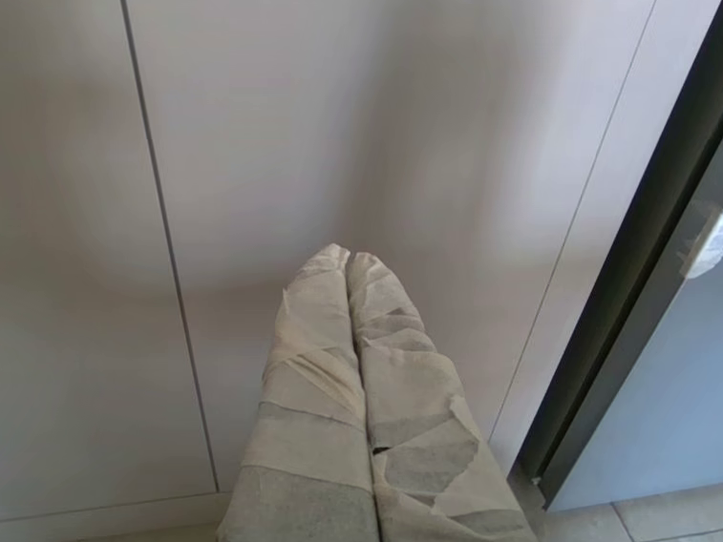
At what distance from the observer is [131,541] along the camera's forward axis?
3.294 ft

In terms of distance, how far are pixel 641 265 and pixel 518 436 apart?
402 millimetres

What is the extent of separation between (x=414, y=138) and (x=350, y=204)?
9.2 cm

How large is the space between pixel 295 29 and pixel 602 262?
0.496m

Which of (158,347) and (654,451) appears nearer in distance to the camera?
(158,347)

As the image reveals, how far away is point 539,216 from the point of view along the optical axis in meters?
0.734

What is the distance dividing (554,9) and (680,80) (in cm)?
17.7

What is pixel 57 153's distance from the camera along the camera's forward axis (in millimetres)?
535

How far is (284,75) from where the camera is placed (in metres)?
0.545

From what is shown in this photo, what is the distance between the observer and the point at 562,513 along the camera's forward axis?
3.741 ft

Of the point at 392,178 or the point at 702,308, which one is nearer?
the point at 392,178

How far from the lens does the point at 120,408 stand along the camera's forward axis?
78.7 centimetres

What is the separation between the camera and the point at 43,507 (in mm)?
896

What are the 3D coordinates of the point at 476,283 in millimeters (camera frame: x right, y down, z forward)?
(135, 16, 786)

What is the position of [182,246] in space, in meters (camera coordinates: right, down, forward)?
(-0.188, -0.026, 0.638)

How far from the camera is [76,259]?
614mm

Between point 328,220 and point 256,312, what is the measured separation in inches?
5.88

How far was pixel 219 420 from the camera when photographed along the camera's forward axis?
2.799 ft

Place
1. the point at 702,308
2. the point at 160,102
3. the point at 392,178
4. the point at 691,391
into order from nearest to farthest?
1. the point at 160,102
2. the point at 392,178
3. the point at 702,308
4. the point at 691,391

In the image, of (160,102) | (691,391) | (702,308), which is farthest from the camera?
(691,391)

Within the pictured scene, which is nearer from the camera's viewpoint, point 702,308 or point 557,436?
point 702,308

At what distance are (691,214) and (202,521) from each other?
0.857 metres

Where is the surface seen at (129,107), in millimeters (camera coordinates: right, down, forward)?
(-200, -141, 526)
